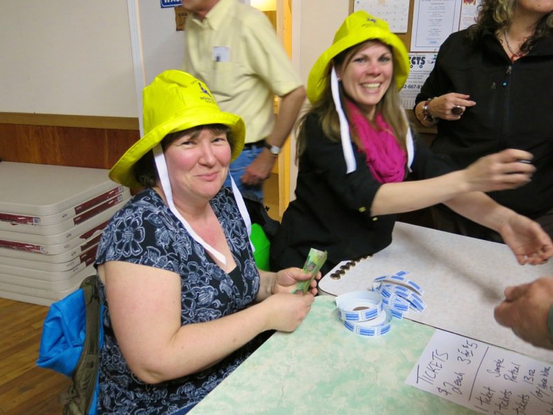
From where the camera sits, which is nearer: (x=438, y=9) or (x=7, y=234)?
(x=438, y=9)

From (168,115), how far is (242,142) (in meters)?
0.31

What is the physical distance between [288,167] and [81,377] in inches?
85.6

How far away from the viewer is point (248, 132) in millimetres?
1904

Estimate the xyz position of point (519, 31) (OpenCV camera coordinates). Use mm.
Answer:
(886, -641, 1663)

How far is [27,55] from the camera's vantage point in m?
2.99

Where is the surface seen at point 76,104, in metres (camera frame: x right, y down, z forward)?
(-1.32, -0.68, 3.00)

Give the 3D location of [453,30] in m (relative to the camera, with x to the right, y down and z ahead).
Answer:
(0.83, -0.83, 2.14)

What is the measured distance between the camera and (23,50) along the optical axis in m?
2.99

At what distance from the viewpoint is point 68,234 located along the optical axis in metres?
2.54

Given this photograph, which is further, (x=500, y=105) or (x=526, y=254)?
(x=500, y=105)

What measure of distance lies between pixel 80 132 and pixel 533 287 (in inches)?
120

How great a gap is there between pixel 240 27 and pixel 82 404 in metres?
1.43

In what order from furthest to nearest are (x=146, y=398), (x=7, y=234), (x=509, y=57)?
(x=7, y=234)
(x=509, y=57)
(x=146, y=398)

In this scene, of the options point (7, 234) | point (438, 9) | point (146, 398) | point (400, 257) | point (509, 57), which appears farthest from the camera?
point (7, 234)

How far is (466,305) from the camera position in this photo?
114 centimetres

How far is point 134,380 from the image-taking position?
1054 millimetres

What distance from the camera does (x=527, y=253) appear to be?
123cm

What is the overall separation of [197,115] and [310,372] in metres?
0.60

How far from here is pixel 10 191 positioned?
2.68 meters

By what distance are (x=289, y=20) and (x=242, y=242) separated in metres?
2.06

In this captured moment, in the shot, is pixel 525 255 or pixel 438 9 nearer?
pixel 525 255

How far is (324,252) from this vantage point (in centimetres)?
117
